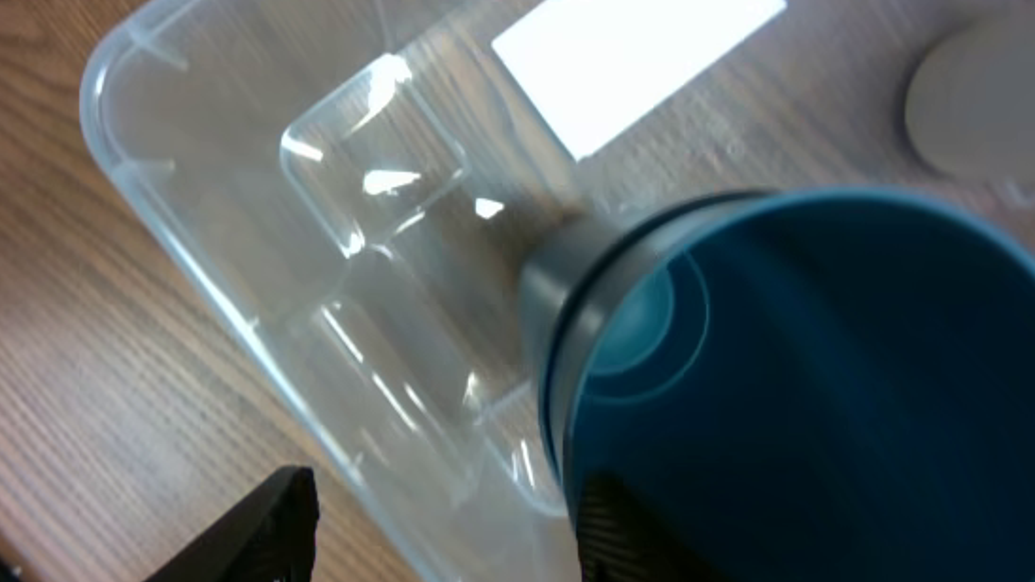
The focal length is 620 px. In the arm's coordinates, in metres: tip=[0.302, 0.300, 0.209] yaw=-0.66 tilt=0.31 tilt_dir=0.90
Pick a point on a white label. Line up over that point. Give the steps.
White label: pixel (661, 6)
Going straight down, the gripper lands at: (437, 296)
Error right in the picture ≈ 0.105 m
Error up in the picture ≈ 0.141 m
Picture right, in the arm's axes = (cos(yaw), sin(yaw)) = (cos(-0.66), sin(-0.66)) = (0.790, -0.613)
Picture up, in the arm's axes = (-sin(yaw), cos(yaw)) = (0.613, 0.790)
Move = error right × picture right + error up × picture up = 0.105 × (0.790, -0.613) + 0.141 × (0.613, 0.790) = (0.169, 0.047) m
Target = tip + move = (0.302, 0.300) + (0.169, 0.047) = (0.471, 0.347) m
Length of the move = √(0.169² + 0.047²) = 0.175 m
Already lined up (within 0.02 m)? 0.175 ≥ 0.02, so no
